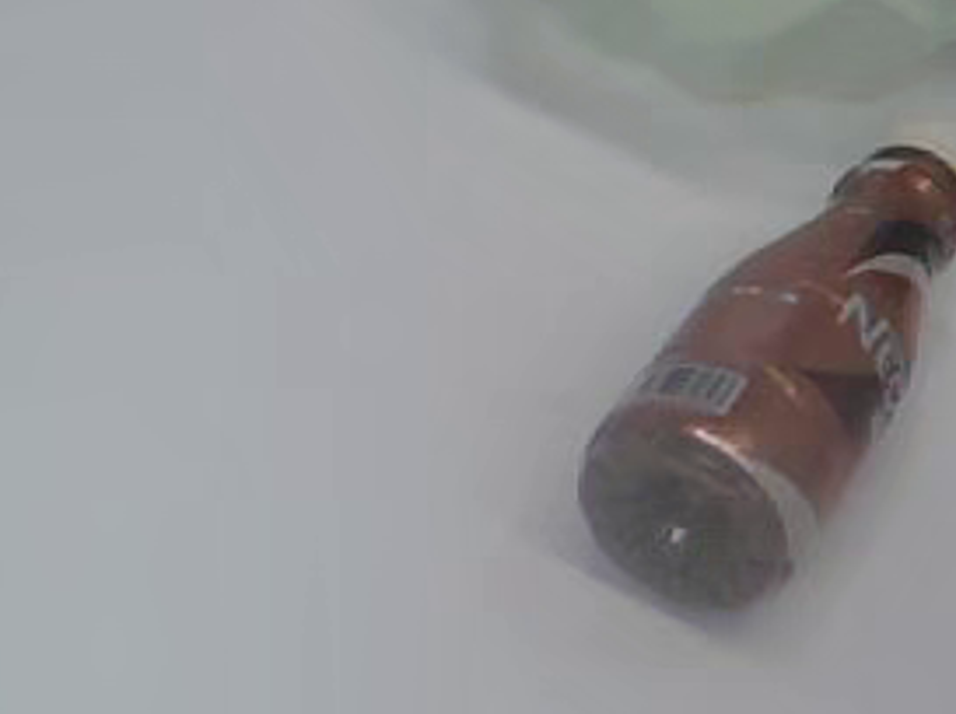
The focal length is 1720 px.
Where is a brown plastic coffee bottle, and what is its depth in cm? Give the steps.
Position in the image: (744, 432)
Endpoints: (713, 291), (883, 425)
Apparent span = √((883 − 713)² + (425 − 291)²) = 216 px
True span ≈ 5.2 cm
Distance = focal length × true span / apparent span = 1720 × 5.2 / 216 = 41.4 cm
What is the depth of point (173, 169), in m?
0.52
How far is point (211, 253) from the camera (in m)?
0.50
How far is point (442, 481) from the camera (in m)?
0.45
